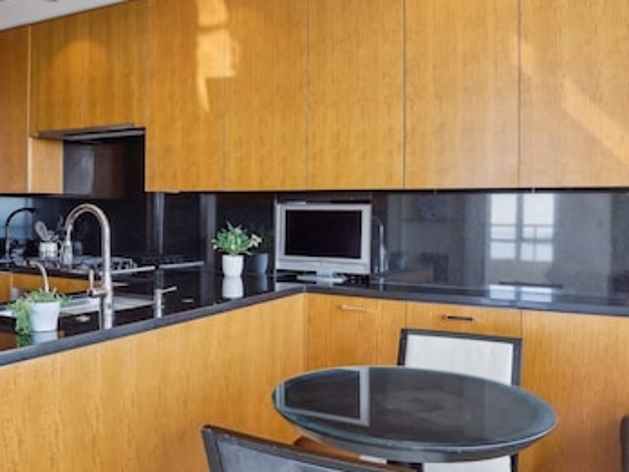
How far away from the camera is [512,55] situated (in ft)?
10.00

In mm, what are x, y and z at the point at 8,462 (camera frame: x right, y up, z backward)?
(-844, -624, -1674)

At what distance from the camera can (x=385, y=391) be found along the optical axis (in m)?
2.00

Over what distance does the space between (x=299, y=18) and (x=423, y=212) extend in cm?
125

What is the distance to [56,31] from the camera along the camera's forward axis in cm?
416

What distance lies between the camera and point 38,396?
69.1 inches

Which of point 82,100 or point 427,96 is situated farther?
point 82,100

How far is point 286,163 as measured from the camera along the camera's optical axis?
352 cm

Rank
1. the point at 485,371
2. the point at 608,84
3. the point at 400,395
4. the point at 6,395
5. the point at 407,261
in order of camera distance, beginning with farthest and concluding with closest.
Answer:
the point at 407,261 > the point at 608,84 > the point at 485,371 > the point at 400,395 > the point at 6,395

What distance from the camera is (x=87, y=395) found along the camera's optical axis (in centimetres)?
193

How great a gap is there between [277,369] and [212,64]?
1801 mm

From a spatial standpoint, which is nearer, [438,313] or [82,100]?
[438,313]

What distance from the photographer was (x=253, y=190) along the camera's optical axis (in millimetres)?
3648

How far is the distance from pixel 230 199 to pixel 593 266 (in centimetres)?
207

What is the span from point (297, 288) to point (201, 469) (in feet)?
3.42

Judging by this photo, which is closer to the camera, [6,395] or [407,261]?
[6,395]

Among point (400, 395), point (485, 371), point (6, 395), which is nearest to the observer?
point (6, 395)

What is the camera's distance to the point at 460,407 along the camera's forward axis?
74.0 inches

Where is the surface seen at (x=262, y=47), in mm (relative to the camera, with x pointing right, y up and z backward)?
(-295, 1057, -3543)

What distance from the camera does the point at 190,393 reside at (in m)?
2.43

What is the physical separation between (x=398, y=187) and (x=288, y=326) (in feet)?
2.92

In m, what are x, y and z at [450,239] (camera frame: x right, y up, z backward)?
(0.71, -0.02, -3.50)

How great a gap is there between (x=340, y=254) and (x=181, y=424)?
1.51 meters
